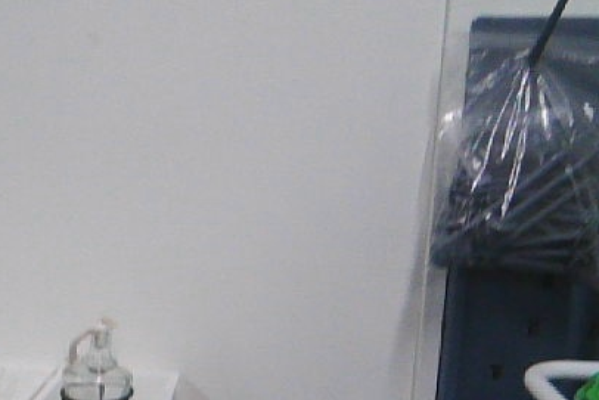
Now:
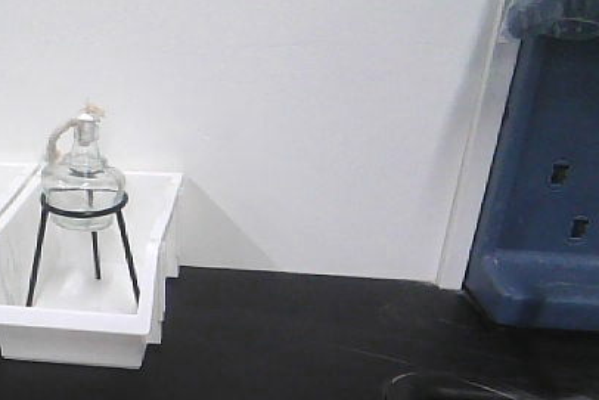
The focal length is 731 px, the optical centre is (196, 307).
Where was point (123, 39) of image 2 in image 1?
[132, 266]
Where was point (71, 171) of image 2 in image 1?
[87, 369]
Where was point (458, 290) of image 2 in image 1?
out of view
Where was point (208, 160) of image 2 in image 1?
[202, 361]
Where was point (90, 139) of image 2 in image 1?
[104, 344]
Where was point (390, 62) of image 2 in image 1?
[347, 283]
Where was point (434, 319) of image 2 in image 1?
out of view
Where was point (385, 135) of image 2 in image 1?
[349, 340]
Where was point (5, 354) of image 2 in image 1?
out of view
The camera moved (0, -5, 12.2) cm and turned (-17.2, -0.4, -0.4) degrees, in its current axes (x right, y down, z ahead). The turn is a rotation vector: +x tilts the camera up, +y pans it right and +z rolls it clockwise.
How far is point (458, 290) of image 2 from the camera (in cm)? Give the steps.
Match in image 1: out of view, so can't triangulate
Depth ≈ 81.1 cm
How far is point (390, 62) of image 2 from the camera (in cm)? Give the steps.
Match in image 1: (347, 283)
Lens distortion: small
Without the rotation = (347, 283) rotated by (17.2, 0.4, 0.4) degrees = (362, 55)
Parallax in x = 362 - 390 = -28 px
Pixels from centre = 362 - 196 = 166 px
Depth = (focal length · move right - pixels from centre · move ahead) / parallax = (731 · 0 - 166 · 12.2) / (-28) = (0 - 2025.2) / (-28) = -2025.2 / (-28) = 72.3 cm
